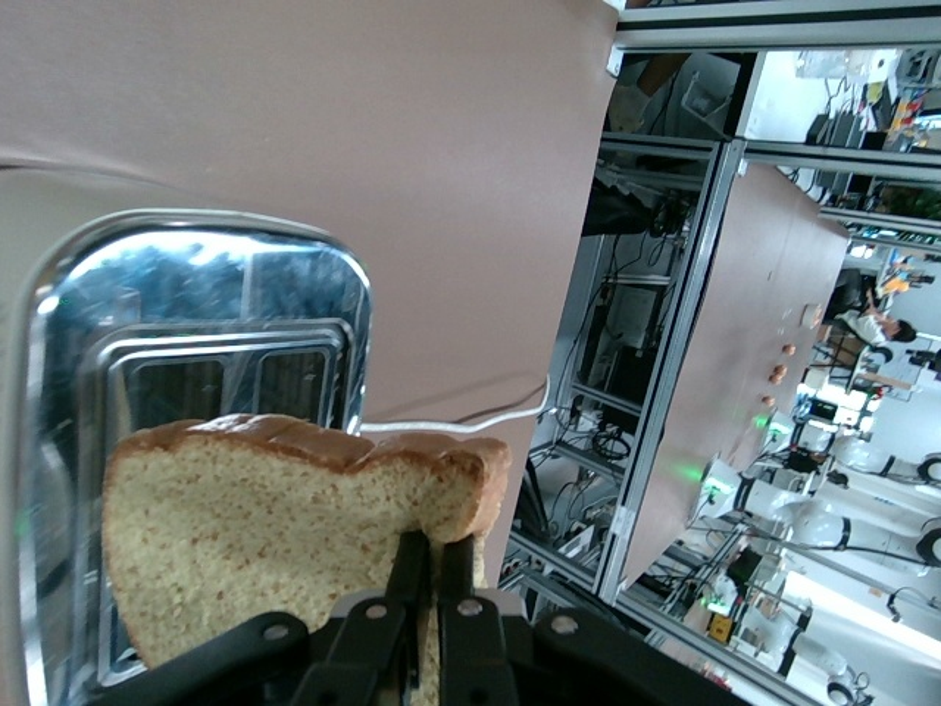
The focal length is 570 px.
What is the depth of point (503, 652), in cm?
9.9
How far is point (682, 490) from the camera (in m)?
1.800
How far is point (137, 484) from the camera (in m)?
0.173
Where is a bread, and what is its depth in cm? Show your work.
Pixel: (240, 515)
Edge pixels: (106, 558), (510, 463)
Apparent size = sqrt((510 - 106)^2 + (558 - 463)^2) = 415 px
Actual size: about 13.2 cm
Depth = focal length * actual size / apparent size = 570 * 13.2 / 415 = 18.1 cm
